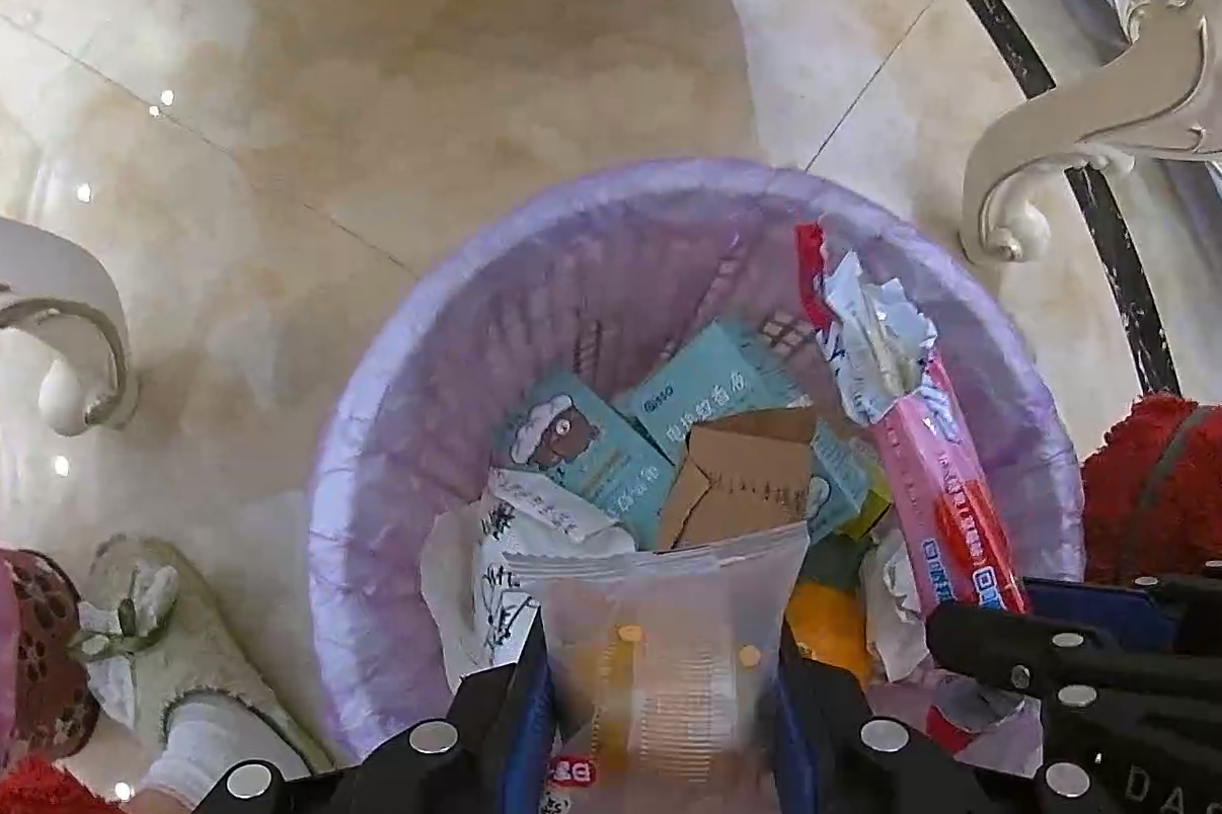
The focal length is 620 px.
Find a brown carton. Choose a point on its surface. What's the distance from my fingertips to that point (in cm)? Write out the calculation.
Where the fingertips would meet: pixel (653, 634), depth: about 13.1 cm
Brown carton: pixel (744, 469), depth: about 17.5 cm
Forward = object depth - fingertip depth = 17.5 - 13.1 = 4.4 cm
Right of the fingertips: about 2.5 cm
Down from the fingertips: about -3.6 cm
Distance = sqrt(forward^2 + right^2 + down^2) = sqrt(4.4^2 + 2.5^2 + (-3.6)^2) = 6.2 cm
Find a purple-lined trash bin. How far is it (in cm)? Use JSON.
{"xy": [374, 464], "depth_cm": 15.5}
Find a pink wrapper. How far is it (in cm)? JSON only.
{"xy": [946, 484], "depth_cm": 14.5}
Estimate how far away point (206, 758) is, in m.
0.232
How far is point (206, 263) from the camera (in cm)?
35.5
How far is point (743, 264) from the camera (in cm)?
20.2
